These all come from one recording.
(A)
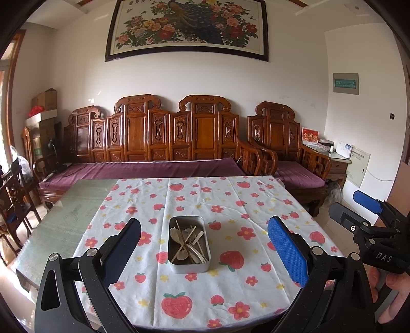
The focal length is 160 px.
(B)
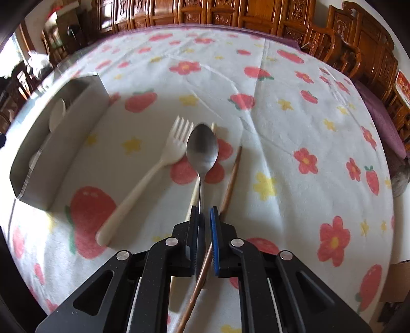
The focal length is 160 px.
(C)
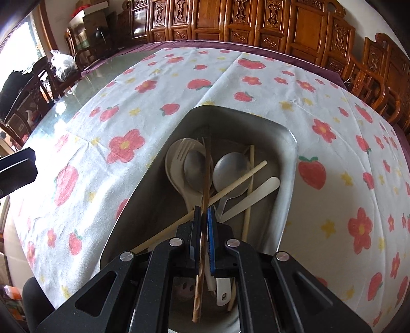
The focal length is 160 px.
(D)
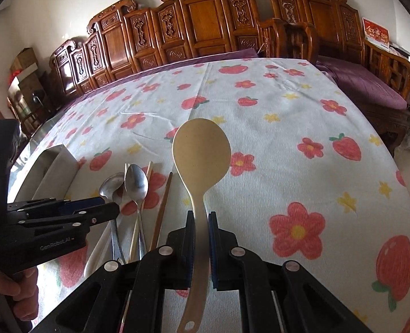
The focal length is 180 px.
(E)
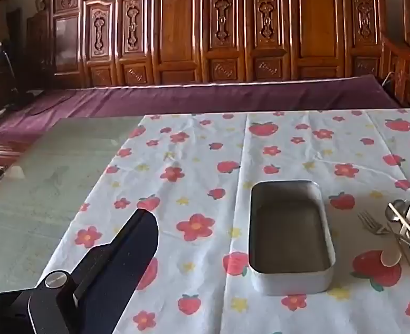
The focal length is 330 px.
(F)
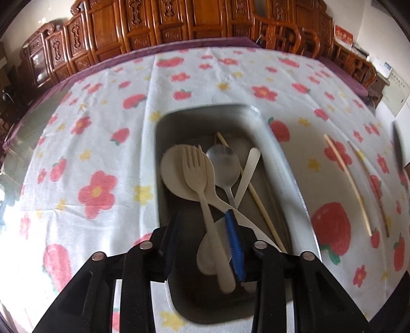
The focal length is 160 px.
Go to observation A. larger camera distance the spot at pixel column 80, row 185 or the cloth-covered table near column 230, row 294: The spot at pixel column 80, row 185
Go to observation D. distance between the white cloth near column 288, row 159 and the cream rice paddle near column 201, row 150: 0.107 metres
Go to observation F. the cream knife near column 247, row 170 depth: 0.183 metres
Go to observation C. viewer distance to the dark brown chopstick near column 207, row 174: 0.152 metres
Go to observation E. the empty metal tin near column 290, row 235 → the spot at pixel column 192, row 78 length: 1.214 metres
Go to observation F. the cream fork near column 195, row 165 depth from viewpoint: 0.167 metres
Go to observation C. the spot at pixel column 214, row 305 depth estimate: 0.113 metres
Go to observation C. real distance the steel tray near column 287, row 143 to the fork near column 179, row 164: 0.114 metres
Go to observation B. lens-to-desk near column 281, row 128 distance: 0.170 metres
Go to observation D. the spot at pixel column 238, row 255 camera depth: 0.074 metres
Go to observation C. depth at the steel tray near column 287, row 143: 0.148 metres
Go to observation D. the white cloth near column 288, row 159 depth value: 0.186 metres
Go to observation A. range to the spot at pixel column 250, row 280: 0.369 metres
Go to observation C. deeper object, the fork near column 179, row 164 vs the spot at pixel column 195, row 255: The fork near column 179, row 164
